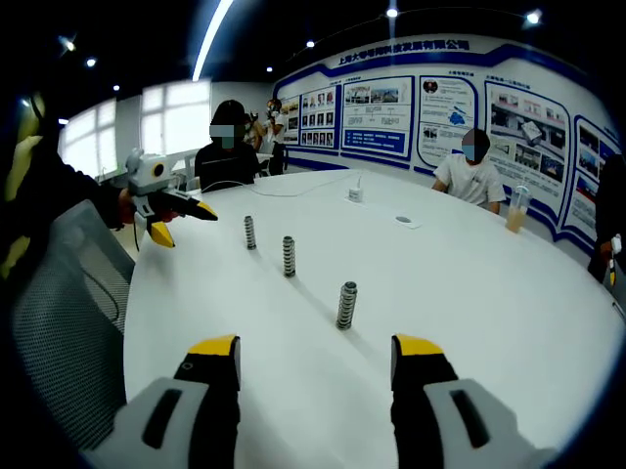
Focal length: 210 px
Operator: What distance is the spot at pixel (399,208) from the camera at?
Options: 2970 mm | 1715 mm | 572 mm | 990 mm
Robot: 572 mm
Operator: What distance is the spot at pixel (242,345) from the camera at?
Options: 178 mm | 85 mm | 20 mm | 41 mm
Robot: 178 mm
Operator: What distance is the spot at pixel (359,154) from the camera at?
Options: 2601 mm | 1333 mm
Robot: 2601 mm
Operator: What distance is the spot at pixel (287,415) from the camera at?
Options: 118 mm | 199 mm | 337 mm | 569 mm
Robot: 118 mm
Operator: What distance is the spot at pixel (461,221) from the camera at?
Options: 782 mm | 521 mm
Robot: 521 mm
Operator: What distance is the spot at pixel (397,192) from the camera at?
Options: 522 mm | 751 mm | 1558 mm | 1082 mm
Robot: 751 mm
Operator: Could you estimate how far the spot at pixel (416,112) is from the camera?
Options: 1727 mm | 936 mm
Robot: 1727 mm
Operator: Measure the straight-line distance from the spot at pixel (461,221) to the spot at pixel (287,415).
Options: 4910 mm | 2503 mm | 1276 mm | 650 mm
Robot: 650 mm
